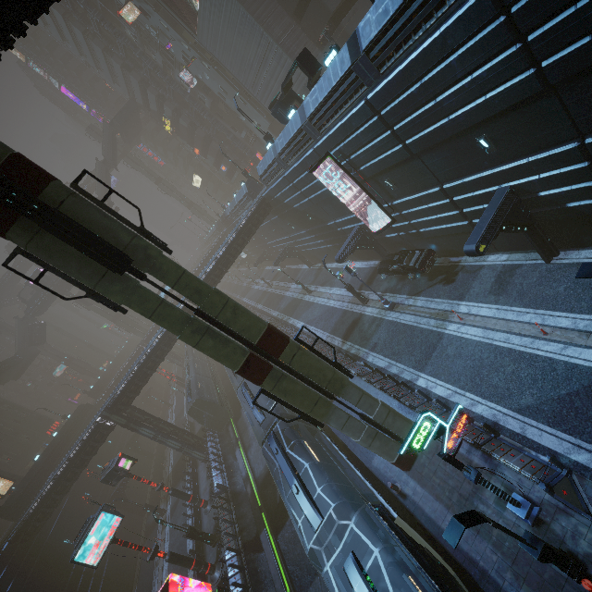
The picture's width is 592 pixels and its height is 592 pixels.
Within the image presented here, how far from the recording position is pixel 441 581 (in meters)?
8.94

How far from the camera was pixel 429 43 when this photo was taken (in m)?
10.4

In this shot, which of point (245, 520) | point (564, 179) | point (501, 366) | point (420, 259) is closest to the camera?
point (564, 179)

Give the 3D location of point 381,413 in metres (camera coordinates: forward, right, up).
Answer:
(13.48, 3.90, -5.37)

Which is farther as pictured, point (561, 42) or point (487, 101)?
point (487, 101)

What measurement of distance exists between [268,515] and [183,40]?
171ft

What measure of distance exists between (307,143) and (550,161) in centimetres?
1357

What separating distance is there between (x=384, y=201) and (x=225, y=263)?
17.3 m

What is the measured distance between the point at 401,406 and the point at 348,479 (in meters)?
5.36

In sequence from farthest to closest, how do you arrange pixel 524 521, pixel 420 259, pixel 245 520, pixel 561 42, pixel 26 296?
pixel 26 296 > pixel 245 520 > pixel 420 259 > pixel 524 521 > pixel 561 42

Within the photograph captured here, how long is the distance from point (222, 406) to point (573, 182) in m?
33.9

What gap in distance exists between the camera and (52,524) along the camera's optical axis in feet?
96.7

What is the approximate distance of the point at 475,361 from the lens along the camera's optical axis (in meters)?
15.1

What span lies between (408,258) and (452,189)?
8112 millimetres

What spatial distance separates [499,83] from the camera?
10211mm

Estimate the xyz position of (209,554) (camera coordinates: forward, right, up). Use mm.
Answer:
(22641, -6615, -19775)

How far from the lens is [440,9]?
9789 mm

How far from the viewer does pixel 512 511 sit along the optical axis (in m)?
10.2

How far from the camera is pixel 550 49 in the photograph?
8.70 m

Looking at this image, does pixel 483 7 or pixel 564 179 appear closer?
pixel 483 7

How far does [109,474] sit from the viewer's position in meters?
23.2

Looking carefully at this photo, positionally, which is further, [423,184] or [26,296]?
[26,296]

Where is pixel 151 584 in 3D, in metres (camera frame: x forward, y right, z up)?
(26.64, -13.03, -25.93)
